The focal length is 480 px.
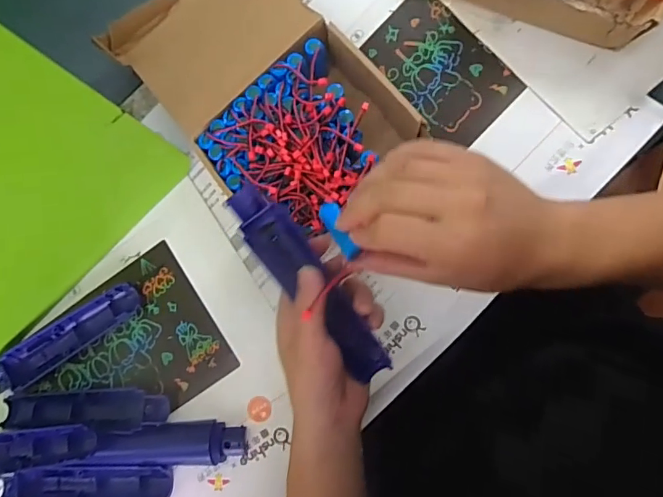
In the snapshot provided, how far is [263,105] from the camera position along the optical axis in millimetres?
415

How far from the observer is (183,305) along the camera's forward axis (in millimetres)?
456

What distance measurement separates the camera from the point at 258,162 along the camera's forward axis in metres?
0.409

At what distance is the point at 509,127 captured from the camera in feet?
1.439

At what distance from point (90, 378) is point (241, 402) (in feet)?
0.484

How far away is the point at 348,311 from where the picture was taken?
352 mm

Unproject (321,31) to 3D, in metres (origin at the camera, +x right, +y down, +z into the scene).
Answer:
(-0.009, -0.191, 0.423)

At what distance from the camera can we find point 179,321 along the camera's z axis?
45.3 cm

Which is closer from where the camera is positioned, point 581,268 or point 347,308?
point 581,268

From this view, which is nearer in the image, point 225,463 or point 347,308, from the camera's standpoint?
point 347,308

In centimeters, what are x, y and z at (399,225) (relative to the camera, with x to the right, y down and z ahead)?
(3.7, -1.2, 25.8)

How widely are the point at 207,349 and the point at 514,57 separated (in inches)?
15.46

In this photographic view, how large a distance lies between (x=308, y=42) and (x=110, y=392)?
0.362 meters

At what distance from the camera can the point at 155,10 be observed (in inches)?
18.80

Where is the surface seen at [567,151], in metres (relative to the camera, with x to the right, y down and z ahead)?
(0.209, -0.086, 0.428)

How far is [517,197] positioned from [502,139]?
185mm

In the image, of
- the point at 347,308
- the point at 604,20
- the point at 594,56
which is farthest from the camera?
the point at 594,56

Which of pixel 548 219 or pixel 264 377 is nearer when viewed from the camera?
pixel 548 219

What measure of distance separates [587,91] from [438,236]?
0.934ft

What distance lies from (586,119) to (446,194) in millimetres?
258

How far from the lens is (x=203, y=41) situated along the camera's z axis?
1.464 ft

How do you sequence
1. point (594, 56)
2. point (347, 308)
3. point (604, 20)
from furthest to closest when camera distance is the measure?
1. point (594, 56)
2. point (604, 20)
3. point (347, 308)

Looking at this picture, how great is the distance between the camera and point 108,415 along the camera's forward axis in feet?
1.439
